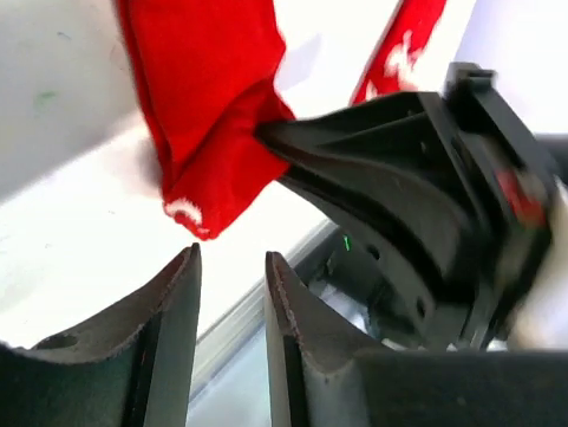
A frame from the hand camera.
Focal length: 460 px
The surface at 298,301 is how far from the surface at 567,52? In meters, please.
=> 0.578 m
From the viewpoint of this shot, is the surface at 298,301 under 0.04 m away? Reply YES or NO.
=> NO
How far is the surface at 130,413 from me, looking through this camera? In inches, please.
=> 2.6 in
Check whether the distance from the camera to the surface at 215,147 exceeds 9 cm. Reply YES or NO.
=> YES
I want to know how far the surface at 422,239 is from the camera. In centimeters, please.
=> 16.8 cm
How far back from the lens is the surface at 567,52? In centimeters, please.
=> 53.9 cm
